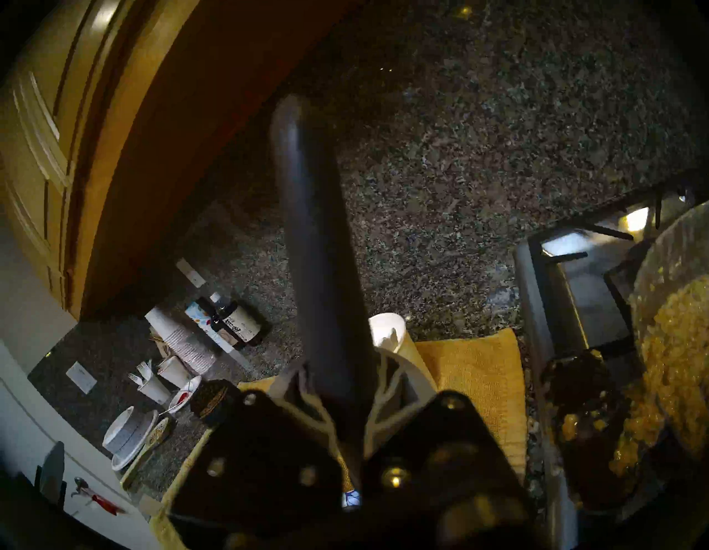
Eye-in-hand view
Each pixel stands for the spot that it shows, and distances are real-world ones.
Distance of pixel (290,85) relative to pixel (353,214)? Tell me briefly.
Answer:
The distance of pixel (353,214) from pixel (290,85) is about 26 centimetres.
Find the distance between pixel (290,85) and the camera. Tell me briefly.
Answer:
Pixel (290,85) lies at roughly 44 centimetres from the camera.
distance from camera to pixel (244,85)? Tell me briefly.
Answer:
In camera coordinates, pixel (244,85) has a depth of 37 centimetres.
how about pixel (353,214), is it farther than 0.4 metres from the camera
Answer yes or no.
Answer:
yes
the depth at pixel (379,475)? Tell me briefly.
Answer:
Looking through the camera, pixel (379,475) is about 6 centimetres away.
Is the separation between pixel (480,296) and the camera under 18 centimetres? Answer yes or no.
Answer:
no
